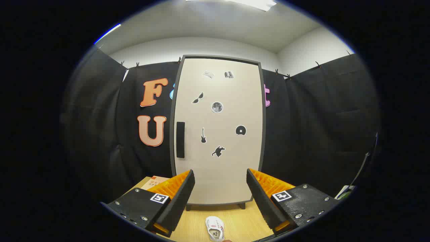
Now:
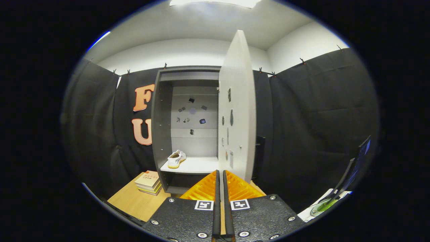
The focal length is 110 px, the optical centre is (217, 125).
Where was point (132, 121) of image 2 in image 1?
[138, 118]
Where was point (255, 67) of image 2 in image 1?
[270, 68]
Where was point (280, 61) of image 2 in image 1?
[292, 63]
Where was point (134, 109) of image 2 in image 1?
[141, 104]
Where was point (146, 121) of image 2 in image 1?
[155, 118]
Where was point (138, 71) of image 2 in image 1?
[148, 64]
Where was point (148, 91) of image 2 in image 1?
[159, 85]
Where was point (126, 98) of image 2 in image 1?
[133, 93]
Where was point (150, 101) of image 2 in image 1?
[160, 96]
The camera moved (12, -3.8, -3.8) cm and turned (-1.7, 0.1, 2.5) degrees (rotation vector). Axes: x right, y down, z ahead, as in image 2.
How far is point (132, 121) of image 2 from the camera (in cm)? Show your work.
Same point in image 1: (138, 118)
Lens distortion: too large to triangulate
Depth: about 90.2 cm
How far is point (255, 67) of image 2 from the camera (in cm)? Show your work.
Same point in image 1: (270, 68)
Lens distortion: too large to triangulate
Depth: about 125.8 cm
